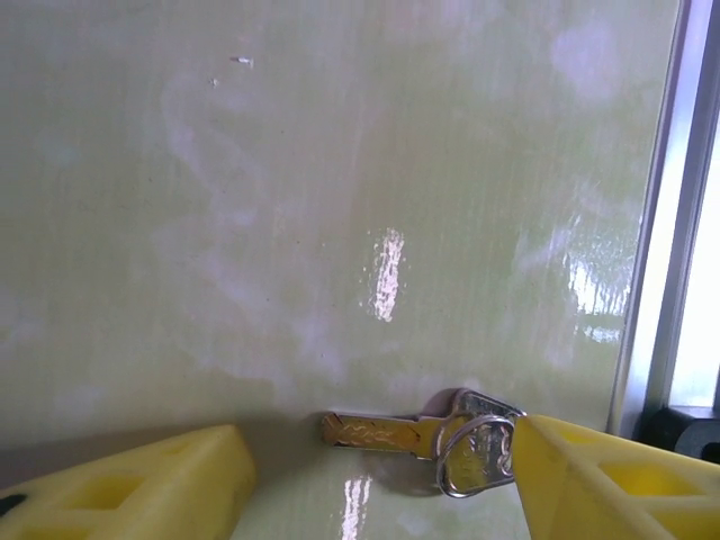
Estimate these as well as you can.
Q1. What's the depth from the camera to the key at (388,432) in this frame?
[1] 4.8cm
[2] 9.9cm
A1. [2] 9.9cm

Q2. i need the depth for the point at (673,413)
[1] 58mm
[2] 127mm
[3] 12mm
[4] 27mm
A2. [2] 127mm

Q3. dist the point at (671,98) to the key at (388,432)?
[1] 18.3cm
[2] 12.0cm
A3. [2] 12.0cm

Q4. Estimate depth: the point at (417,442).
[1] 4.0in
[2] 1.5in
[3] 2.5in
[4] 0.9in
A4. [1] 4.0in

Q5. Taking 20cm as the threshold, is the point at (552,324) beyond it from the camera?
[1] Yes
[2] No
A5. [2] No

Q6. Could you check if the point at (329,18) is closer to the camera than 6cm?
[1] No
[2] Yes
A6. [1] No

